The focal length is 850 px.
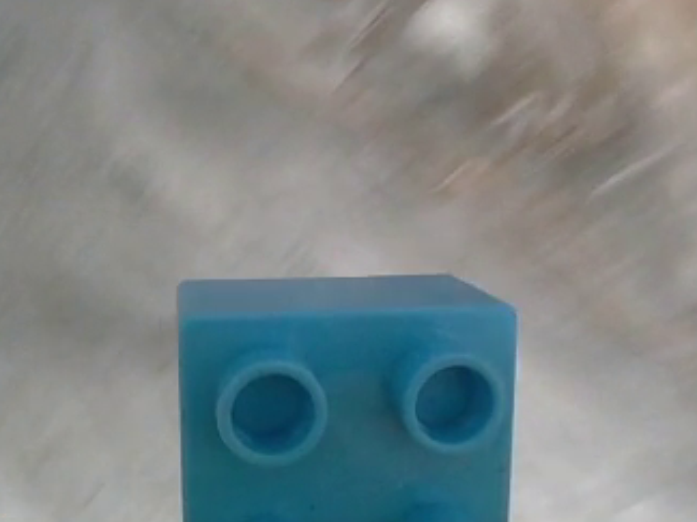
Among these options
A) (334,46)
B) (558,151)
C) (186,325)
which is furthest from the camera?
(558,151)

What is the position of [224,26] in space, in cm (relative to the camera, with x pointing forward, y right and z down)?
(18.5, -2.7, -5.1)

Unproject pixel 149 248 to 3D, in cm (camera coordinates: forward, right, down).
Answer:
(17.5, -4.1, -0.3)

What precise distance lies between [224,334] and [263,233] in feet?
0.369

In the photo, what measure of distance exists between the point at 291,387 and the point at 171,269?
108 mm

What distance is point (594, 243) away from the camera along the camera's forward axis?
0.217 m

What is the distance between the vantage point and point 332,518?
0.076 meters

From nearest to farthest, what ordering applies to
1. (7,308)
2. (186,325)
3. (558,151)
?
(186,325) < (7,308) < (558,151)

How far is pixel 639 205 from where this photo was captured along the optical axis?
0.223 meters

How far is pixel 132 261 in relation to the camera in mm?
173

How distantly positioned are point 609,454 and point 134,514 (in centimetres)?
11.8

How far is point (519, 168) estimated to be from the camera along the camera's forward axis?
0.210m

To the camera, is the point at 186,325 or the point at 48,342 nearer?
the point at 186,325

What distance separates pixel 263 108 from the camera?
18.6cm

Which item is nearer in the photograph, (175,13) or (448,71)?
(175,13)

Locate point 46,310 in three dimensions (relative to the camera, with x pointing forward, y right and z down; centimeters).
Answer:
(16.6, -6.0, 1.0)

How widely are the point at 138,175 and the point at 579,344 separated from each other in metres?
0.115

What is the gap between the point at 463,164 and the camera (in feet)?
0.670

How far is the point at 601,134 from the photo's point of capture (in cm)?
22.0

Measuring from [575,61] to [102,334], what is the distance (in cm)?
13.6

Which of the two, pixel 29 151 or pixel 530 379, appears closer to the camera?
pixel 29 151

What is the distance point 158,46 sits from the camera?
0.587 feet

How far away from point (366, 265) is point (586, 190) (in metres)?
0.064
